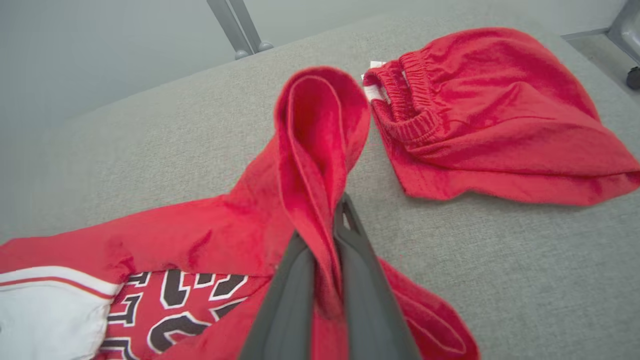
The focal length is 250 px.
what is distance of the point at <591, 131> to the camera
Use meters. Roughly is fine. Looks like 0.15 meters.
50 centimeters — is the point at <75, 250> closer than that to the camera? yes
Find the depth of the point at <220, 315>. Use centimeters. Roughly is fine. Depth: 17 centimeters.
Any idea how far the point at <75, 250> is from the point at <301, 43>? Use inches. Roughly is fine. 14 inches or so.
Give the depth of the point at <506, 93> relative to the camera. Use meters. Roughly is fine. 0.19 meters, roughly.
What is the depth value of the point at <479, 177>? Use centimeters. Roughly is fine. 17 centimeters, roughly.
